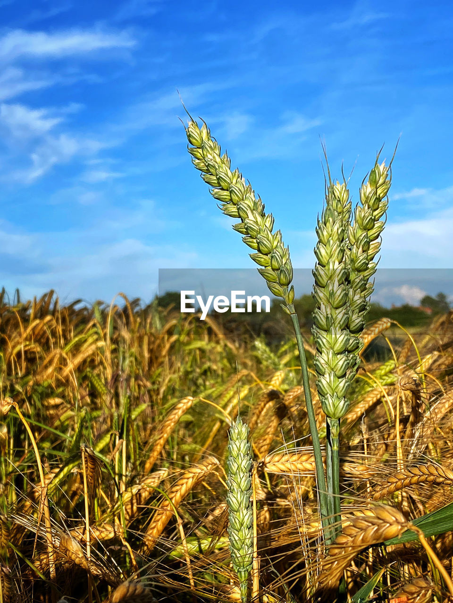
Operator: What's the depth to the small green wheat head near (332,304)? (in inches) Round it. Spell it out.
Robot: Eleven inches
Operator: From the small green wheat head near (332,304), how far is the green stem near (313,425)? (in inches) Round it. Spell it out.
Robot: Two inches
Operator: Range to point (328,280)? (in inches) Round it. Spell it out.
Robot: Eleven inches
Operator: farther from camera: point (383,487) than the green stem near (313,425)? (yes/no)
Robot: Yes
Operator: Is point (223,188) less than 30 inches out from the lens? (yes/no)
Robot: Yes
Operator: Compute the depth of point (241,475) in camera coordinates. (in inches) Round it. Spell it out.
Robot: Twelve inches
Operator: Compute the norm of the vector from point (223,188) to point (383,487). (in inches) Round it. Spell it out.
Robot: Six inches
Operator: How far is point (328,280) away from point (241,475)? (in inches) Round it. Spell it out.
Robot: Four inches
